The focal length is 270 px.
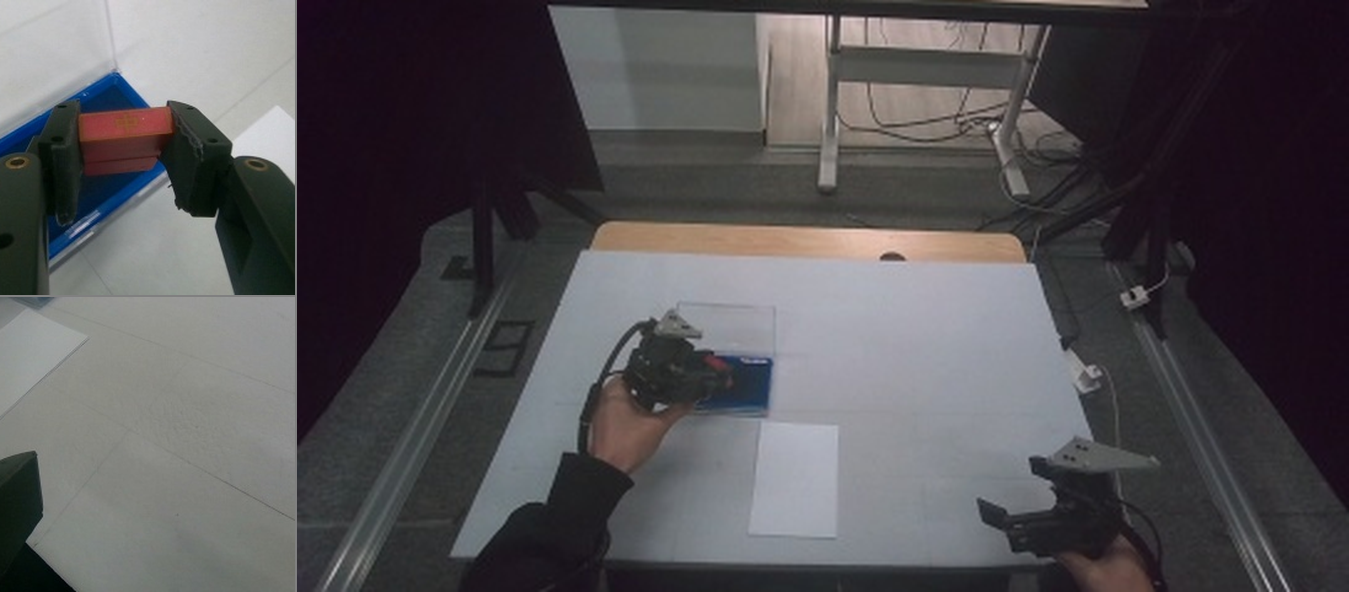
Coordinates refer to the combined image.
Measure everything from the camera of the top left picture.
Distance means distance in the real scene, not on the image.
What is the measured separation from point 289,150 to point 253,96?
0.171 ft

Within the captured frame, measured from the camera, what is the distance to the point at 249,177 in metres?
0.077

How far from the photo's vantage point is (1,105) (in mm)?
190

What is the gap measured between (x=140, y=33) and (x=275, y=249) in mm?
228

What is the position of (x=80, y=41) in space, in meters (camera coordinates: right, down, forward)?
(-0.059, -0.094, 0.230)

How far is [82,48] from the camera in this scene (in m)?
0.227

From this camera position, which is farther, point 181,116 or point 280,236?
point 181,116

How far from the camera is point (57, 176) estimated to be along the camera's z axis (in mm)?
80

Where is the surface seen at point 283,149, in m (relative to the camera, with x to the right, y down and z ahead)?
(0.103, 0.001, 0.225)

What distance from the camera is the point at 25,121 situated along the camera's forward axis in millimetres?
189

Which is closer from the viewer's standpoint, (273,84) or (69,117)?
(69,117)

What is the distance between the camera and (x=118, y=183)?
17.1cm

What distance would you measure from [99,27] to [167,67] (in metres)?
0.073

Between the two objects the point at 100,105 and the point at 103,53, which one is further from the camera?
the point at 103,53

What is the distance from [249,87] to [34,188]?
0.222 metres

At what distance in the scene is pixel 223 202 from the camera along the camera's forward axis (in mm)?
87

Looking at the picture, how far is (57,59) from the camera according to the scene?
21.7 centimetres

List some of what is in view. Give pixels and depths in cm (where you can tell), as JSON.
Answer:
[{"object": "blue case", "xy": [4, 154]}, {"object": "red rectangular block", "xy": [123, 132], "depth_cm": 10.0}]
